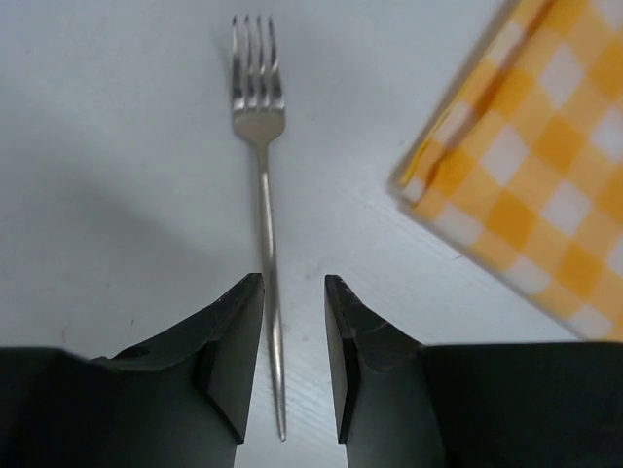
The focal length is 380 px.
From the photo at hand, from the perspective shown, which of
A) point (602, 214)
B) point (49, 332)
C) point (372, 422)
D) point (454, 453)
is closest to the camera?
point (454, 453)

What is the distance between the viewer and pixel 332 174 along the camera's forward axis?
207 mm

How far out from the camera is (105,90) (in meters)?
0.187

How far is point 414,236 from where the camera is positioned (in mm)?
216

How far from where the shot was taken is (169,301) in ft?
0.661

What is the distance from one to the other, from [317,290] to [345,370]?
11.9 cm

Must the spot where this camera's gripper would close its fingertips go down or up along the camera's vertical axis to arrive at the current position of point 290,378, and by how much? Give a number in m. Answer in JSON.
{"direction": "down", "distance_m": 0.062}

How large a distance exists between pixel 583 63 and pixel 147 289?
0.861ft

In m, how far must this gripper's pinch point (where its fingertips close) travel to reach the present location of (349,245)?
0.069

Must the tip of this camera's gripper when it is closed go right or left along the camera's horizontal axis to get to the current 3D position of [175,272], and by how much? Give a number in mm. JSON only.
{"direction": "left", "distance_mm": 67}

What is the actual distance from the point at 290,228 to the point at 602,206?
0.593 feet

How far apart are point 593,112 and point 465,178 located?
0.085 metres

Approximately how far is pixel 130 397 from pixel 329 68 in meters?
0.191

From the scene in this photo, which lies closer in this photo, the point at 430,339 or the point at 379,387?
the point at 379,387

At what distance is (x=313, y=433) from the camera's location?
220 mm

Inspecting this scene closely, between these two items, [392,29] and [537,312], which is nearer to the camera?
[392,29]

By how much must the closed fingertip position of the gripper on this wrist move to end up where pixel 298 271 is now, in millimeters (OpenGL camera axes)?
(-3, -1, -60)

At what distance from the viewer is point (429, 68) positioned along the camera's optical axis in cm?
20.8

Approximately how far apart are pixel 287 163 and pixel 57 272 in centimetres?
13.1

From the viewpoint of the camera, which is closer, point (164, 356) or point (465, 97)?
point (164, 356)

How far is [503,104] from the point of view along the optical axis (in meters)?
0.197

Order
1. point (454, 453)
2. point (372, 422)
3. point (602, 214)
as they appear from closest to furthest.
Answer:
1. point (454, 453)
2. point (372, 422)
3. point (602, 214)

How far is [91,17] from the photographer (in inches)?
7.22

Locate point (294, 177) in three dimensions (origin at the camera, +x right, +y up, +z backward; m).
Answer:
(-0.010, 0.033, -0.204)

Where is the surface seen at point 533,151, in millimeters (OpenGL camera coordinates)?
(121, 48, -207)

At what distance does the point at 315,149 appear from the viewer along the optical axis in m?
0.204

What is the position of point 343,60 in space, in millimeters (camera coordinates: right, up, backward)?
(15, 95, -201)
